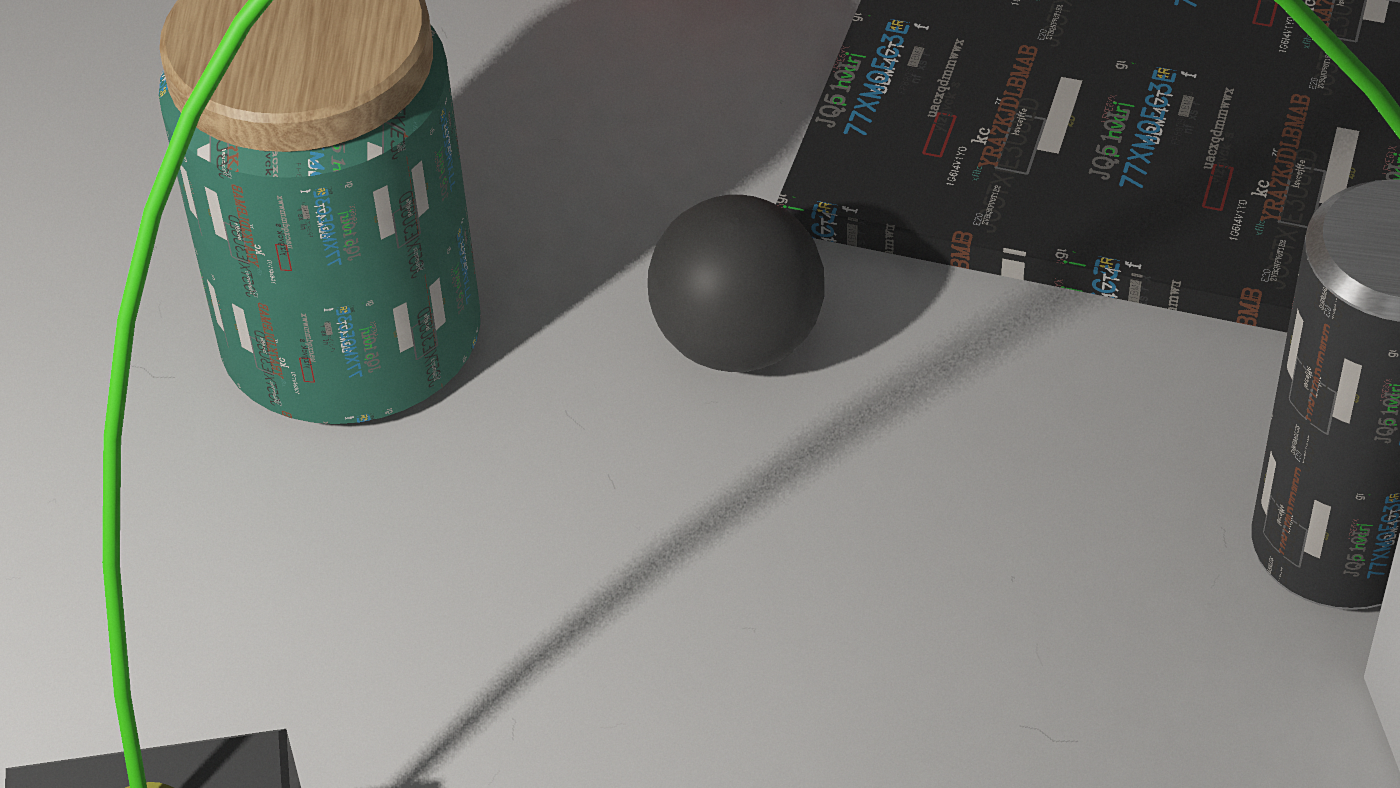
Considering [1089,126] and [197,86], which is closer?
[197,86]

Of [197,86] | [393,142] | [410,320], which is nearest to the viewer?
[197,86]

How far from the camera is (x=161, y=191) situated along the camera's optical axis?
657mm

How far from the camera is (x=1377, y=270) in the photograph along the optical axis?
0.734m

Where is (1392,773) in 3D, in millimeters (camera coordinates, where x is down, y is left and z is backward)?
(108, -197, -788)

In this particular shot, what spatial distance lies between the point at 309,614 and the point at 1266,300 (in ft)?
1.056

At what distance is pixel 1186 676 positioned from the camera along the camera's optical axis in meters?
0.812

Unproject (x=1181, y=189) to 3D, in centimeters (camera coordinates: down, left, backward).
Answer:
(-6.9, -16.2, -92.9)

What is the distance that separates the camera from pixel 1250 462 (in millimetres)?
865

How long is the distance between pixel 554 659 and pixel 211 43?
208 mm

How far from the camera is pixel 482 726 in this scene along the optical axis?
2.653 ft

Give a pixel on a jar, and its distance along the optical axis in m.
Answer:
(326,203), 0.808 m

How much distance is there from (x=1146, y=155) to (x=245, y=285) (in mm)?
310

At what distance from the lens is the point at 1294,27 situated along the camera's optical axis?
0.981 m

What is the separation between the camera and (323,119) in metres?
0.789

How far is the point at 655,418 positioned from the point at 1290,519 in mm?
205

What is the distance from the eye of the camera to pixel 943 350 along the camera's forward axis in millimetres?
901

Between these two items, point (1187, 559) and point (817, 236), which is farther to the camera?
point (817, 236)
